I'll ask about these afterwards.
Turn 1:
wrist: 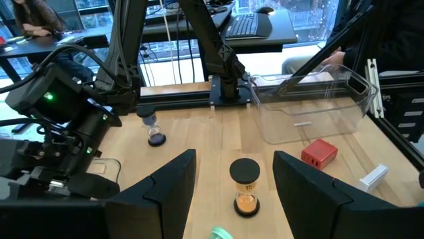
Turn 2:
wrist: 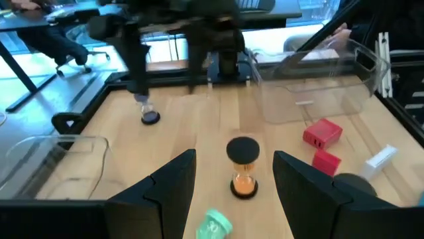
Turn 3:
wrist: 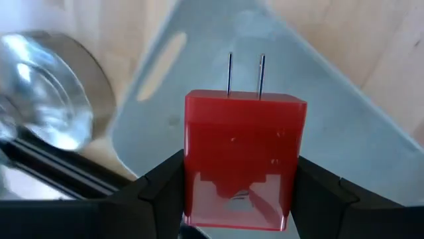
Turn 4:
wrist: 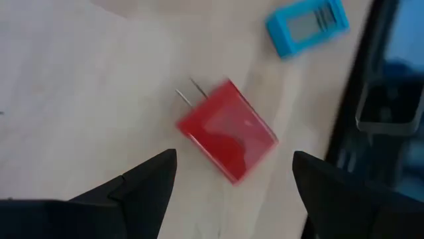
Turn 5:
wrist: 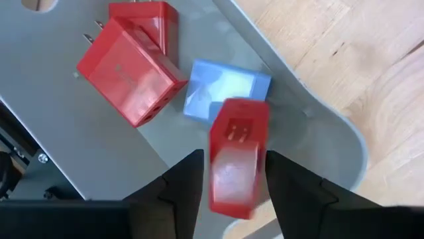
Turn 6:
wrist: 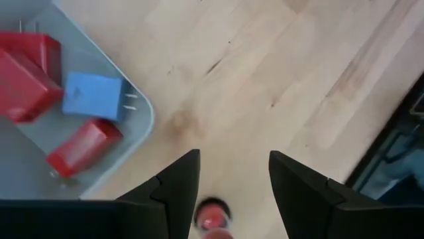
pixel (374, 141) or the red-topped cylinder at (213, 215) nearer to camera The red-topped cylinder at (213, 215).
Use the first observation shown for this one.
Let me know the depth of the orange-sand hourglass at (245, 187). Around 32.3 cm.
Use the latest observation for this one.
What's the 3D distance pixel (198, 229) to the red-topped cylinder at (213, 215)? Around 2.5 cm.
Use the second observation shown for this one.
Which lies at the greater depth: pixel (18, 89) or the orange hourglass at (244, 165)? Pixel (18, 89).
